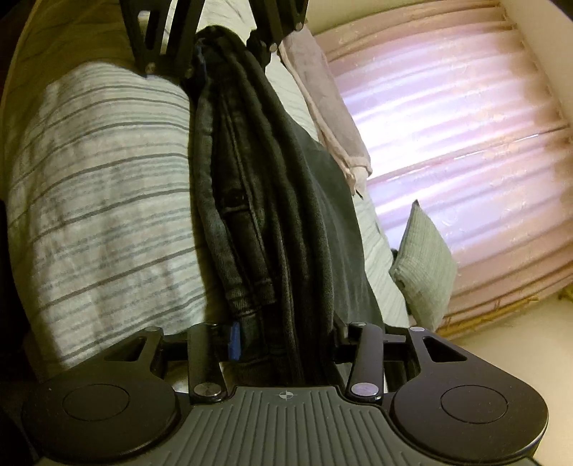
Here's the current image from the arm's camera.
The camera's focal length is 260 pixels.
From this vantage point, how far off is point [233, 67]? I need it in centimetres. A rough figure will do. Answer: 14
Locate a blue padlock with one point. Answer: no blue padlock in view
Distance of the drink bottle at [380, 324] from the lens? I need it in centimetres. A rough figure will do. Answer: not in the image
